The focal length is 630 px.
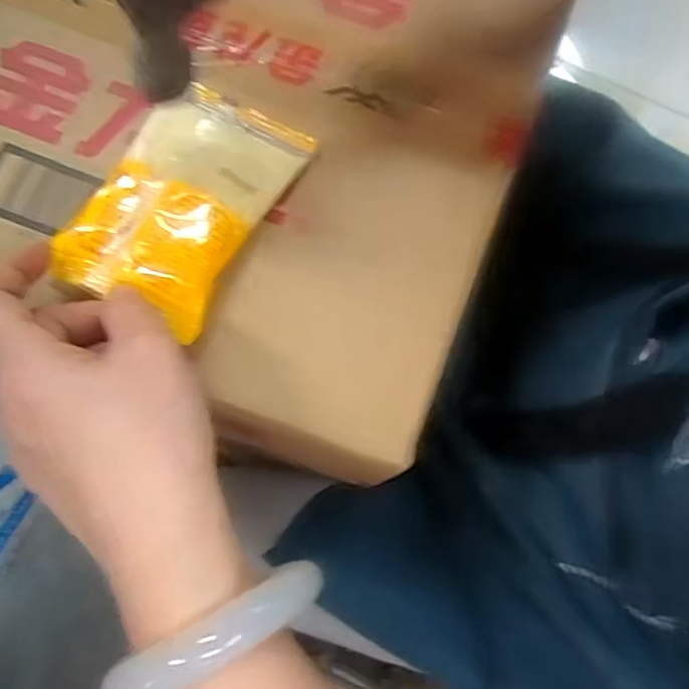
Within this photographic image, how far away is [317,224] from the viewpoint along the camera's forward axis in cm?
28.7

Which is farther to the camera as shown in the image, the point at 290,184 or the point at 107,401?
the point at 290,184

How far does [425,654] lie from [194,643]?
27.1 cm

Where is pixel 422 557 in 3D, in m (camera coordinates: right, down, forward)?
(0.050, 0.138, 0.407)

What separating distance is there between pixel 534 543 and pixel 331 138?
0.27 m

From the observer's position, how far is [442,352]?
0.28 meters

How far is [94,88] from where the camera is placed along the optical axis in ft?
0.97

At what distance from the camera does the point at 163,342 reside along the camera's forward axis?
21.5 centimetres

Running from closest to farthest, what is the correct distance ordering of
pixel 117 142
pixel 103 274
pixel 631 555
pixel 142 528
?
pixel 142 528 < pixel 103 274 < pixel 117 142 < pixel 631 555

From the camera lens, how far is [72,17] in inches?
12.03

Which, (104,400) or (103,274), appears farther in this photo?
(103,274)

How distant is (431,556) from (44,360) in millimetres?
287

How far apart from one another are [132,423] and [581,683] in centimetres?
32.3

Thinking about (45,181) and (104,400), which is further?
(45,181)

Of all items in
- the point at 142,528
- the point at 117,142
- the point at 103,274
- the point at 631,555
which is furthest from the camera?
the point at 631,555

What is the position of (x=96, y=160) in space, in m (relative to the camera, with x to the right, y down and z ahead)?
(-0.114, -0.085, 0.290)

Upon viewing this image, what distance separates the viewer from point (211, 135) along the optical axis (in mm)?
286

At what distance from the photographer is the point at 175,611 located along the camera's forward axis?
0.18m

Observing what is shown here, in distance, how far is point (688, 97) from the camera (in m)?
1.11

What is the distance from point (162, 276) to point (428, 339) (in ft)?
0.38

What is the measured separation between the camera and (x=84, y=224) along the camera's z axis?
0.879ft

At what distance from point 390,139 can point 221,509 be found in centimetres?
18.7

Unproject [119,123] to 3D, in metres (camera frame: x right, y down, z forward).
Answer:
(-0.105, -0.103, 0.293)
